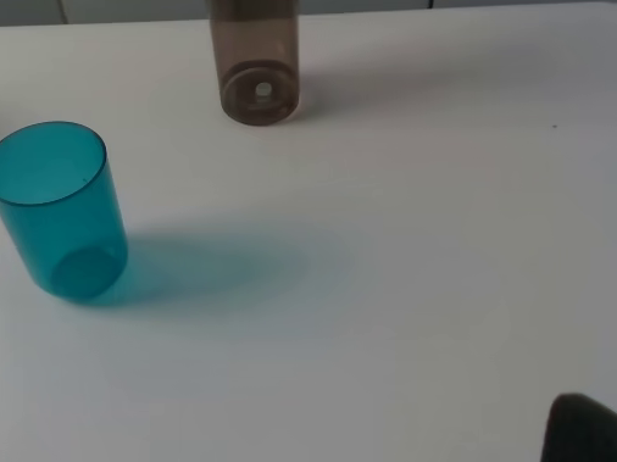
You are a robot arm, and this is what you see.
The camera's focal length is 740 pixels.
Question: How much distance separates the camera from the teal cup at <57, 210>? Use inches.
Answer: 15.4 inches.

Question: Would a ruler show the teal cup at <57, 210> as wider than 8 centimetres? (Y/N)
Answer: N.

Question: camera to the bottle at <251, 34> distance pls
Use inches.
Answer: 19.5 inches.

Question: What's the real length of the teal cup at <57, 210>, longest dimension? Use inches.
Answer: 4.2 inches.

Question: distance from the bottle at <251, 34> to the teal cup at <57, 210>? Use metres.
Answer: 0.190 metres.

